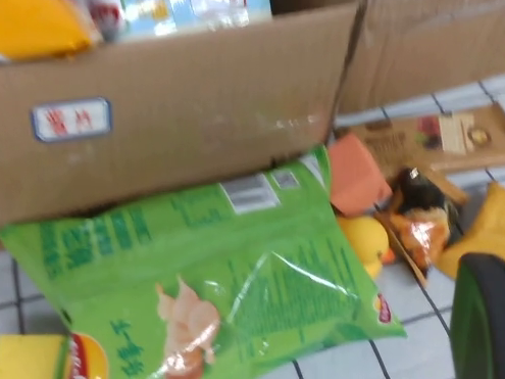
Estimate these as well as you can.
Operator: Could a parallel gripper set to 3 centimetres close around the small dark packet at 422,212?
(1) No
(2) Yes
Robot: (1) No
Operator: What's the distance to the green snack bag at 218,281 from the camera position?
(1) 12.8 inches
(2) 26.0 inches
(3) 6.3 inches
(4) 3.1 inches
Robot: (1) 12.8 inches
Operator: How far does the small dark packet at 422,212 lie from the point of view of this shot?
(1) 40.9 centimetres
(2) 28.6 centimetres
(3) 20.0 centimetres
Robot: (1) 40.9 centimetres
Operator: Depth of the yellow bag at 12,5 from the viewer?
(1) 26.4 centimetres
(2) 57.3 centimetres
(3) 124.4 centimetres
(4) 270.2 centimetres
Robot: (1) 26.4 centimetres
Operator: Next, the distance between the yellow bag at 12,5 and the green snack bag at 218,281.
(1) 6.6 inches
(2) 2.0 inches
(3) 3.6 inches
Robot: (1) 6.6 inches
